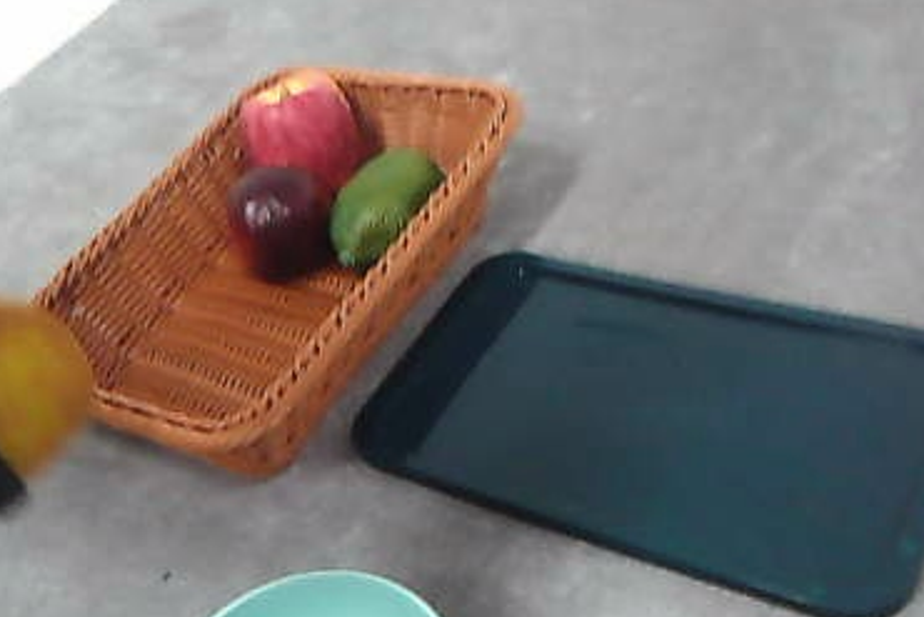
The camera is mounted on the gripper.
Input: From the viewpoint of someone looking back toward the camera, is the red apple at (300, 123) on their right or left?
Output: right
Input: Splitting the image down the middle, would the left piece hold more or less of the brown wicker basket at (223, 365) than the right piece?
Output: more
Input: Would the left arm have the shorter reach to the red apple, if arms stood at the photo's left and right edges?
Output: yes
